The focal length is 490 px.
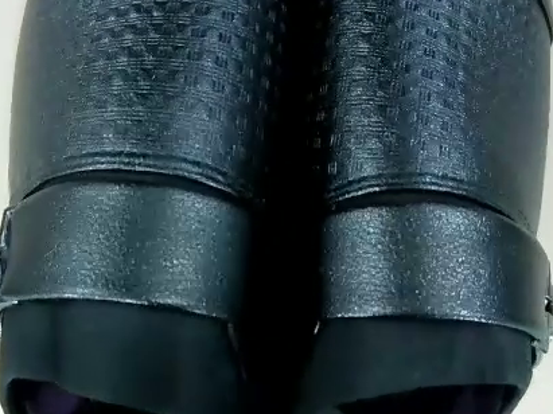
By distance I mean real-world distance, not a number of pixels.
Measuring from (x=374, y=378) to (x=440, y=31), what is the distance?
0.074m

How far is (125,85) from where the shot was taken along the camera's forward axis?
0.307ft

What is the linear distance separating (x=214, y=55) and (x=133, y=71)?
0.055 ft

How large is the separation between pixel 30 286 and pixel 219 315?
0.039 metres

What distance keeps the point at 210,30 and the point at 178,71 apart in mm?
11

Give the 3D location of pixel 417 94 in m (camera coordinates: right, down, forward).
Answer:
(0.030, -0.024, 0.099)

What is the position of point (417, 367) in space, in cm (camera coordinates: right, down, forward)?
(2.8, 3.1, 8.8)

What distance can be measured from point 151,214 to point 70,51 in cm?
4.2

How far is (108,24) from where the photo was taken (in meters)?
0.094

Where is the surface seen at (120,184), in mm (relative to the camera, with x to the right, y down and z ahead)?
(-30, -5, 91)

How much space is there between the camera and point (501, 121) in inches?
4.03

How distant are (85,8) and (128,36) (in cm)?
1.4

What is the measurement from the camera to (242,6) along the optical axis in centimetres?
9.9

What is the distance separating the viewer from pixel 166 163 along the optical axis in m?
0.094

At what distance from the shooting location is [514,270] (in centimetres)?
9.5

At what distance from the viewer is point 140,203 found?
0.091m

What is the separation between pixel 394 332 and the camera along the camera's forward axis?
91 mm

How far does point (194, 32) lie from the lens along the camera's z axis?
0.095 meters
